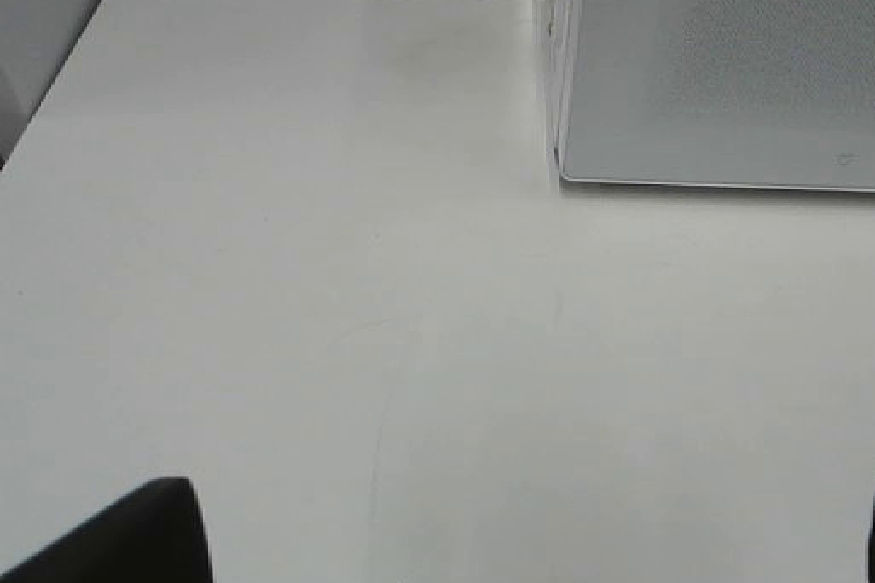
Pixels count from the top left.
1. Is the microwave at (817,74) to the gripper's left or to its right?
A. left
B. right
B
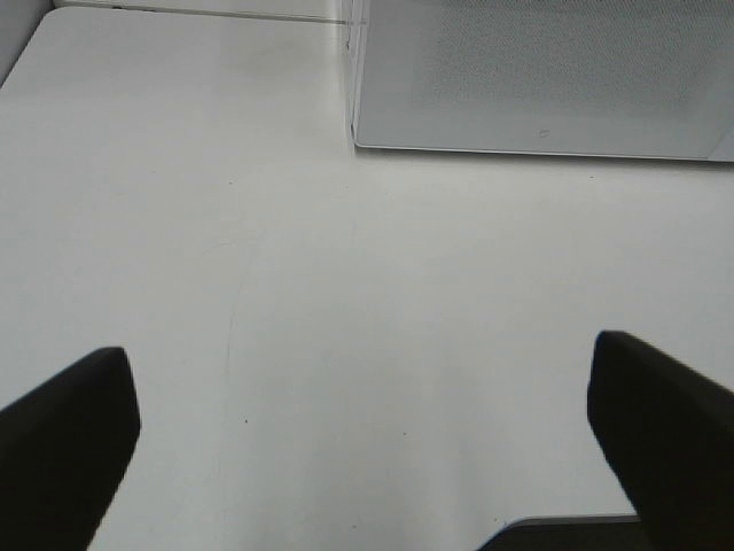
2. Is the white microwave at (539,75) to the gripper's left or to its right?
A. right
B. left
A
